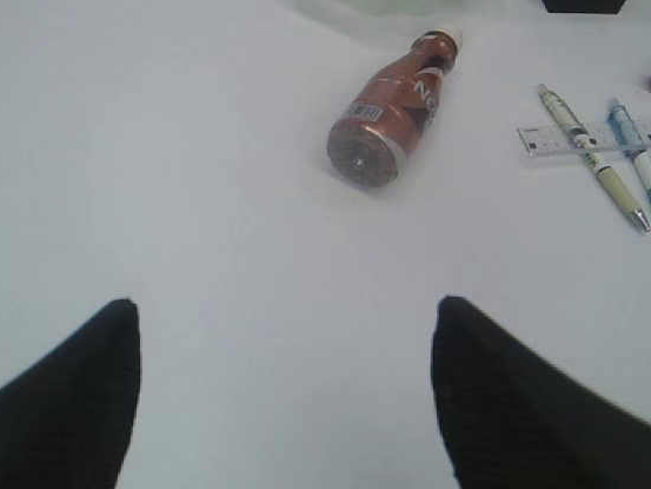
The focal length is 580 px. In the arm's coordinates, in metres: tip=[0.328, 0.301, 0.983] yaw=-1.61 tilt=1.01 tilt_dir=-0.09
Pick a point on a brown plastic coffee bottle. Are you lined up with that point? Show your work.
Brown plastic coffee bottle: pixel (380, 129)
Where the gripper would land, going straight down: below the picture
Error right in the picture ~ 0.080 m
Error up in the picture ~ 0.213 m
Picture right, in the arm's axes = (cos(yaw), sin(yaw)) = (cos(-1.61), sin(-1.61)) = (-0.039, -0.999)
Picture up, in the arm's axes = (-sin(yaw), cos(yaw)) = (0.999, -0.039)
Move = error right * picture right + error up * picture up = 0.080 * (-0.039, -0.999) + 0.213 * (0.999, -0.039) = (0.210, -0.088) m
Target = tip + move = (0.328, 0.301) + (0.210, -0.088) = (0.538, 0.213) m
Length of the move = sqrt(0.210**2 + (-0.088)**2) = 0.228 m
Lined up (within 0.02 m)? 0.228 >= 0.02, so no
